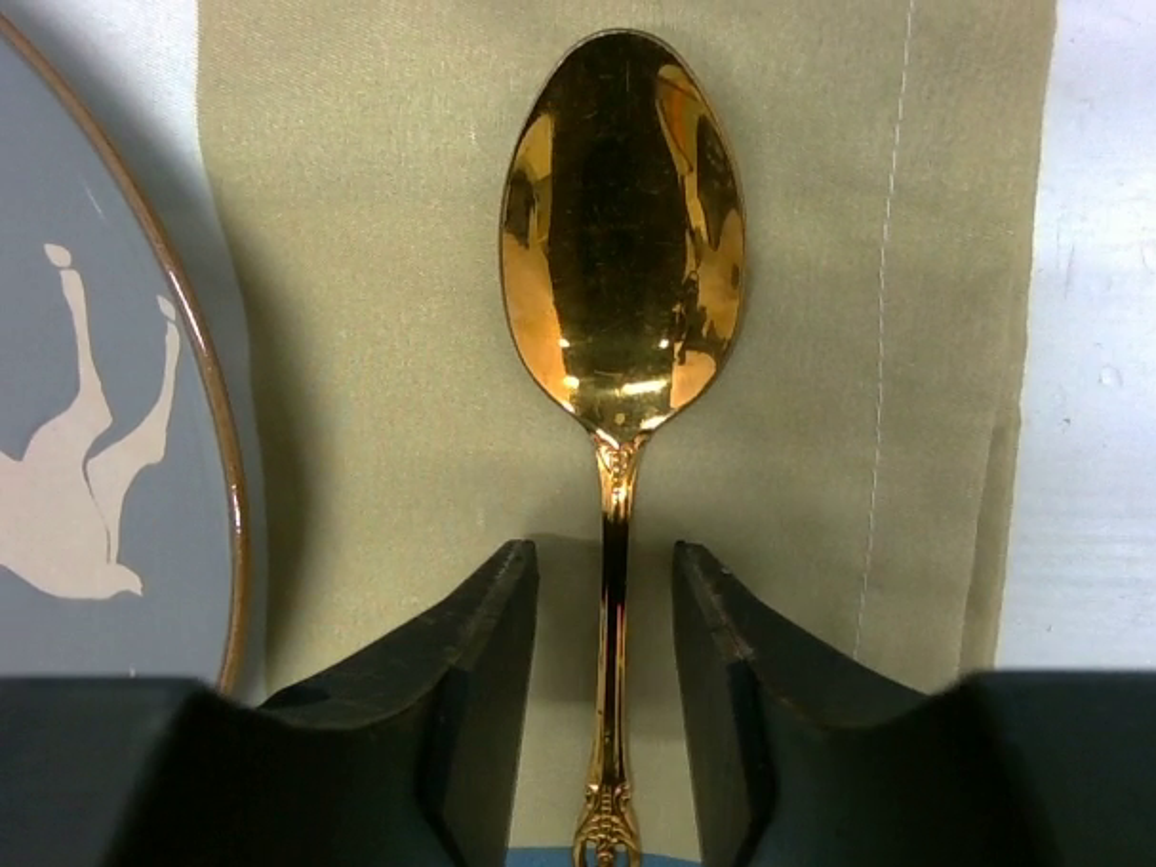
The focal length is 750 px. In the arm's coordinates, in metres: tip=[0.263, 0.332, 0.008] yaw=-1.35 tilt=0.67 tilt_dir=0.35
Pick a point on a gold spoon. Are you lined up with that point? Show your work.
Gold spoon: pixel (619, 248)
Going straight down, the gripper lands at: (603, 559)
Gap right in the picture ≈ 0.005 m
Gap up in the picture ≈ 0.058 m
Picture right, in the arm's axes = (cos(yaw), sin(yaw)) = (cos(-1.35), sin(-1.35)) = (0.219, -0.976)
Picture up, in the arm's axes = (-sin(yaw), cos(yaw)) = (0.976, 0.219)
Move = gap right × picture right + gap up × picture up = 0.005 × (0.219, -0.976) + 0.058 × (0.976, 0.219) = (0.058, 0.008) m
New position = tip + move = (0.263, 0.332) + (0.058, 0.008) = (0.321, 0.340) m
Distance to move = √(0.058² + 0.008²) = 0.059 m
Lined up (within 0.02 m)? 0.059 ≥ 0.02, so no
